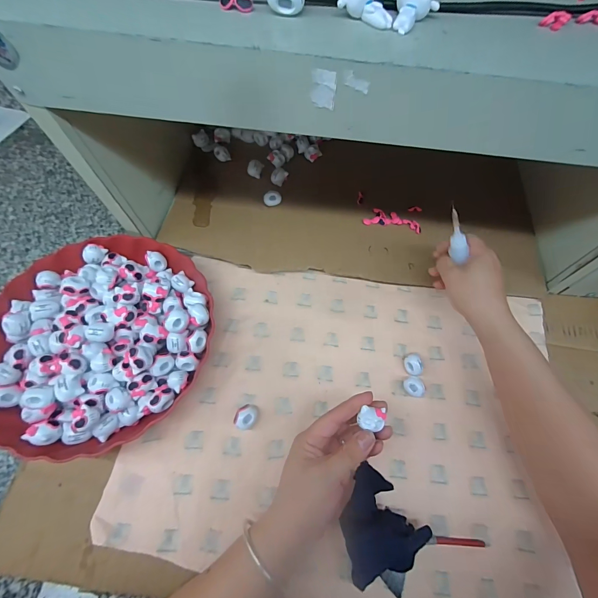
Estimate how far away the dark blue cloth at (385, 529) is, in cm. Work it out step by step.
Endpoints: (357, 468), (425, 546)
Actual size: about 10.0 cm
Size in the image = sqrt((425 - 357)^2 + (546 - 468)^2) = 103 px
Focal length: about 320 px
Depth = focal length * actual size / size in the image = 320 * 10.0 / 103 = 31.1 cm
